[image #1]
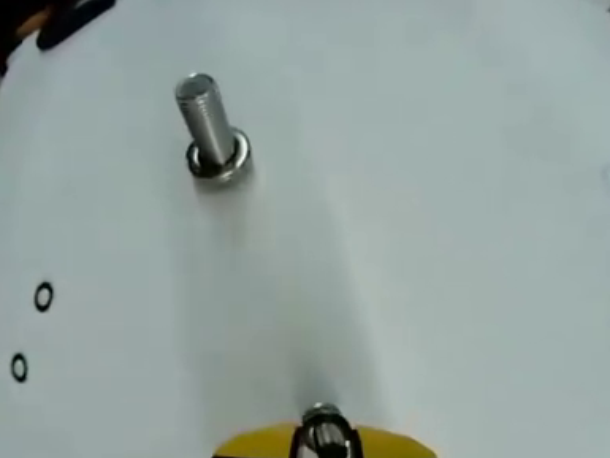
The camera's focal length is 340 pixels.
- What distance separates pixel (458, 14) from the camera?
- 10.8 inches
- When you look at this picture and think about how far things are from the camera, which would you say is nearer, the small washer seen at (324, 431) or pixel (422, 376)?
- the small washer seen at (324, 431)
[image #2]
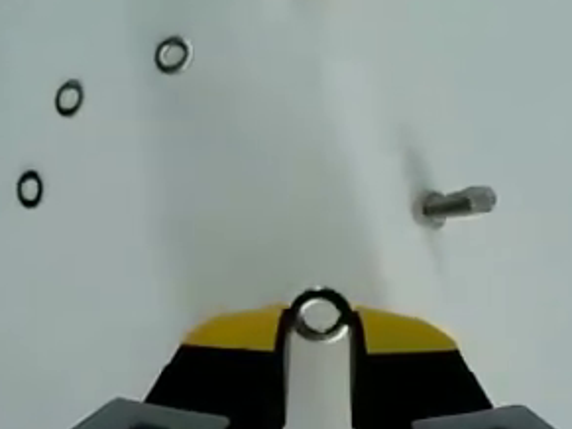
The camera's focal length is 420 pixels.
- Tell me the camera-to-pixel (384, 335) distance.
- 3.9 inches
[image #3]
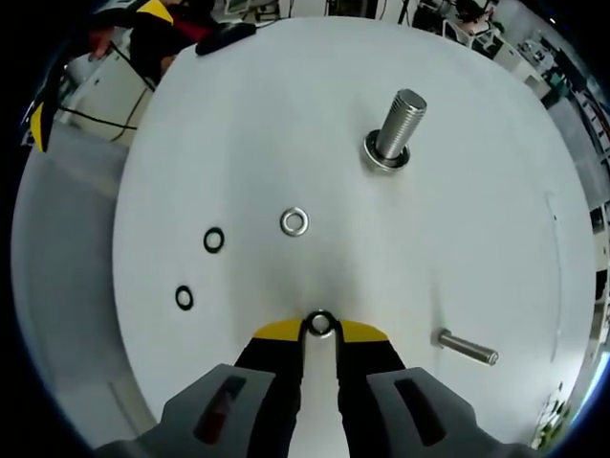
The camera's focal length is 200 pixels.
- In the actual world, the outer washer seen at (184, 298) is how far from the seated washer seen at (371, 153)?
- 6.8 inches
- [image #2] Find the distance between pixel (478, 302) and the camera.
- 6.9 inches
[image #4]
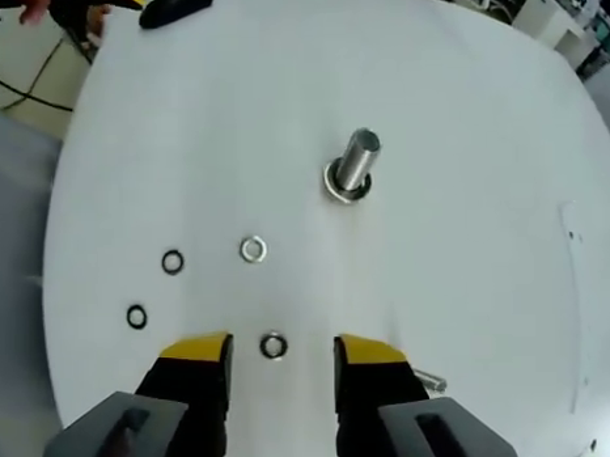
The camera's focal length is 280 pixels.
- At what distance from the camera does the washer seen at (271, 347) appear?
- 6.9 inches
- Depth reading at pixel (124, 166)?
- 8.0 inches
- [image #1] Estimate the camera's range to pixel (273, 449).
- 3.1 inches
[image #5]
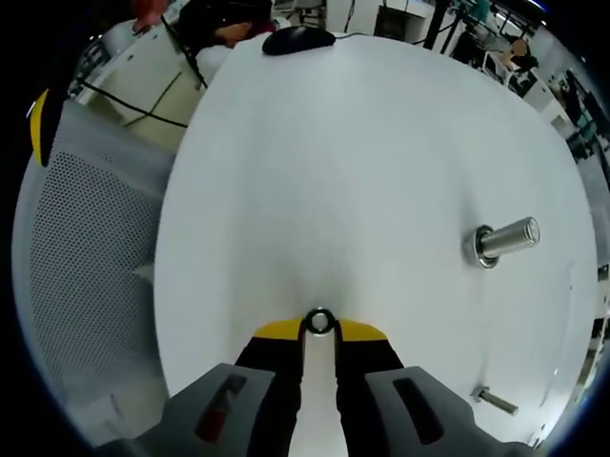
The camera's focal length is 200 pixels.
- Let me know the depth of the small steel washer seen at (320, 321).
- 4.8 inches
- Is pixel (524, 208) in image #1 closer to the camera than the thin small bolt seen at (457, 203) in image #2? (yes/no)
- no
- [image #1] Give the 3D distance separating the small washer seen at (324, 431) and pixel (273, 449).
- 1.6 inches
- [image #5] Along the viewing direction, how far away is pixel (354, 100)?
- 6.6 inches
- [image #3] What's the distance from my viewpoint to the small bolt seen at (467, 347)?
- 3.0 inches
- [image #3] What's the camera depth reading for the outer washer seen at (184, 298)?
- 5.1 inches
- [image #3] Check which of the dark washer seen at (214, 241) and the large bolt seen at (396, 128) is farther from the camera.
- the dark washer
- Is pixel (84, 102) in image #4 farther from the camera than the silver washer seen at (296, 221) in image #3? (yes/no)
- yes
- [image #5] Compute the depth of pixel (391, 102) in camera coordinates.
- 6.6 inches
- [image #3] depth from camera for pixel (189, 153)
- 6.2 inches
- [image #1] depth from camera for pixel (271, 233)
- 6.9 inches
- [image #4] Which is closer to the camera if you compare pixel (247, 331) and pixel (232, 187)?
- pixel (247, 331)
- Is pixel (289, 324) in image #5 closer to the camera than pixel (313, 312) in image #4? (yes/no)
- yes
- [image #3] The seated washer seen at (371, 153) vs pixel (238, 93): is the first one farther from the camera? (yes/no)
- no
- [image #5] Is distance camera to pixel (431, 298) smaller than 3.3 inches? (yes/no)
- no
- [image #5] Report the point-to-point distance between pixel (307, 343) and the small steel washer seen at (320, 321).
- 0.7 inches
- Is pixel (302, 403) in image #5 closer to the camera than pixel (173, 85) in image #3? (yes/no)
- yes
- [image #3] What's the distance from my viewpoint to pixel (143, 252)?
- 5.5 inches
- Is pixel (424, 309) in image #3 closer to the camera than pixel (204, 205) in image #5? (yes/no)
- yes
